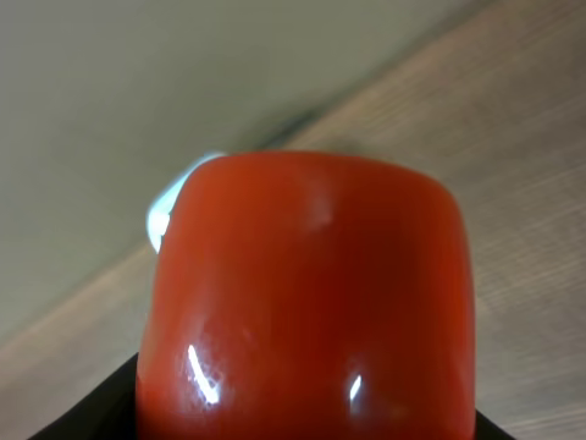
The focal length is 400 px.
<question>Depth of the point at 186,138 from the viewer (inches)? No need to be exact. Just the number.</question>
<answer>11</answer>
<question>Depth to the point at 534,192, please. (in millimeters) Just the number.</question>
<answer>234</answer>
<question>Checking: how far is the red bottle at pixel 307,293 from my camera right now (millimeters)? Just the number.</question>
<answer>60</answer>
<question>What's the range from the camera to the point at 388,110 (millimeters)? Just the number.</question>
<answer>288</answer>
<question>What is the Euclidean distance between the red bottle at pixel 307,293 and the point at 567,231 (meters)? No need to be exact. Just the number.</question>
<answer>0.22</answer>
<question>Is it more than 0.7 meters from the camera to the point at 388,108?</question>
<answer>no</answer>
